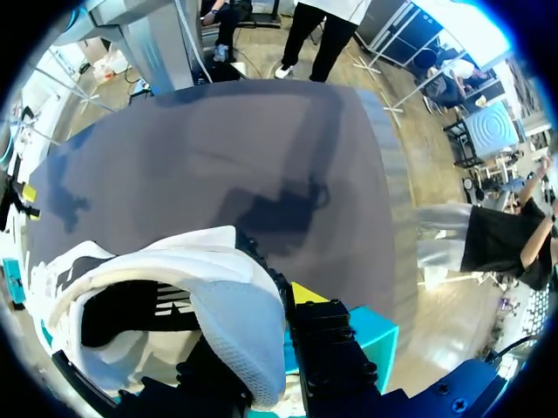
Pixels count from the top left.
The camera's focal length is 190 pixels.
Need depth of pixel [305, 219] from the camera.
394 mm
What depth would a depth sensor at the camera report for pixel [435, 228]?
764 mm
does pixel [233, 59] exceed 700 mm in distance from the camera
yes
